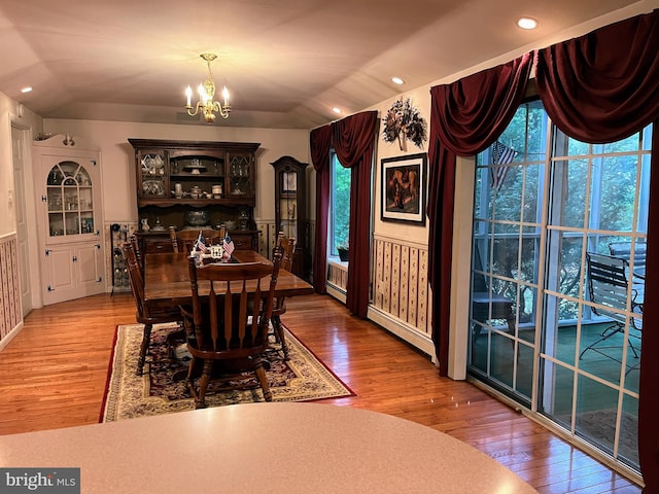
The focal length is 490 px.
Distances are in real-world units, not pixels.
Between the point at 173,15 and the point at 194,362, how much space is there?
89.9 inches

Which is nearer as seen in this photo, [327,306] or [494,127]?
[494,127]

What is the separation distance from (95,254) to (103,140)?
1.56m

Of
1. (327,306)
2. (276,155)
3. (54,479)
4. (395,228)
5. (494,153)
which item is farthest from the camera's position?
(276,155)

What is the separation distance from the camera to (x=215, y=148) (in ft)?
22.3

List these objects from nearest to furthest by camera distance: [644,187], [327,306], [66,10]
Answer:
[644,187], [66,10], [327,306]

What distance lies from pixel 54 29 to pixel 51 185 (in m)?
3.36

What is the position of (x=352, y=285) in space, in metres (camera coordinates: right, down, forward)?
(0.27, 0.45, 5.66)

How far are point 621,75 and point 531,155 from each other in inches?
38.0

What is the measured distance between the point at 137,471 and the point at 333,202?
6023 mm

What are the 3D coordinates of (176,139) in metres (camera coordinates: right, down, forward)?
(-2.16, -1.52, 6.91)

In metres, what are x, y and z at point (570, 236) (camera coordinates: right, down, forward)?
(1.44, -0.06, 2.92)

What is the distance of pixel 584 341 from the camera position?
3051 millimetres

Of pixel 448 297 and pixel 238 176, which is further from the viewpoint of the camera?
pixel 238 176

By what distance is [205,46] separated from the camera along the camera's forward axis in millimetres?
3734

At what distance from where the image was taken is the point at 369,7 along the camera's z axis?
289 centimetres

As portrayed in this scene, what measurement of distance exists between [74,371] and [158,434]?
337 cm

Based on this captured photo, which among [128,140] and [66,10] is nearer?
[66,10]

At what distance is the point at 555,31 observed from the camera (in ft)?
9.02

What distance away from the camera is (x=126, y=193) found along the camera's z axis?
22.2 ft

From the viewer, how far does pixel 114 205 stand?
22.1 ft

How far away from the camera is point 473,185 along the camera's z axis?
365cm

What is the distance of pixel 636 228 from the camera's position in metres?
2.45
